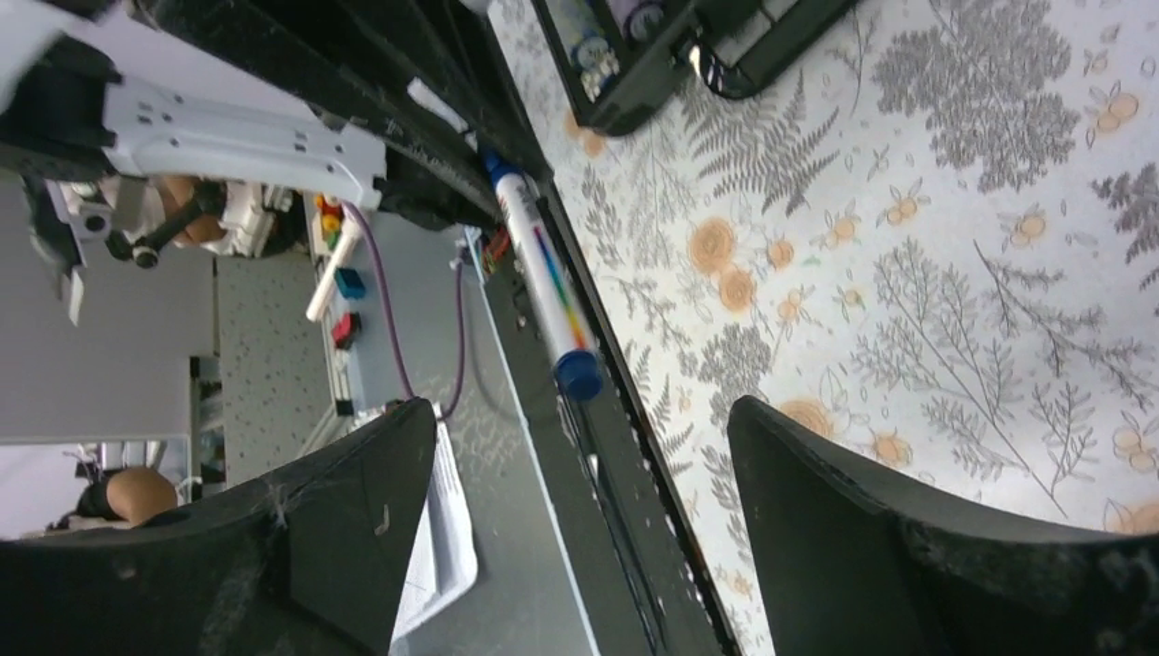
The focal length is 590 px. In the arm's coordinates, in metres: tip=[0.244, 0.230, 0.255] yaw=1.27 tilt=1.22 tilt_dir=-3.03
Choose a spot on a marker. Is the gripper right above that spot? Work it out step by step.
Marker: at (565, 328)
Going straight down, the gripper lands at: (933, 417)
Error right in the picture: about 0.007 m (measured parallel to the ground, though from here the point appears left of the landing spot)
Error up in the picture: about 0.018 m
Picture right, in the arm's axes = (cos(yaw), sin(yaw)) = (cos(1.27), sin(1.27)) = (0.296, 0.955)
Picture up, in the arm's axes = (-sin(yaw), cos(yaw)) = (-0.955, 0.296)
Move = error right * picture right + error up * picture up = 0.007 * (0.296, 0.955) + 0.018 * (-0.955, 0.296) = (-0.015, 0.012) m
Goal = tip + move = (0.244, 0.230) + (-0.015, 0.012) = (0.229, 0.242) m
Length of the move = sqrt((-0.015)^2 + 0.012^2) = 0.019 m
Lined up (within 0.02 m)? 0.019 < 0.02, so yes
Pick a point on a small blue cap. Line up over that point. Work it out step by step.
Small blue cap: at (577, 368)
Going straight down, the gripper lands at: (933, 417)
Error right in the picture: about 0.013 m (measured parallel to the ground, though from here the point appears left of the landing spot)
Error up in the picture: about 0.008 m
Picture right, in the arm's axes = (cos(yaw), sin(yaw)) = (cos(1.27), sin(1.27)) = (0.296, 0.955)
Picture up, in the arm's axes = (-sin(yaw), cos(yaw)) = (-0.955, 0.296)
Move = error right * picture right + error up * picture up = 0.013 * (0.296, 0.955) + 0.008 * (-0.955, 0.296) = (-0.004, 0.015) m
Goal = tip + move = (0.244, 0.230) + (-0.004, 0.015) = (0.240, 0.245) m
Length of the move = sqrt((-0.004)^2 + 0.015^2) = 0.016 m
Lined up before the move (within 0.02 m)? 0.016 < 0.02, so yes
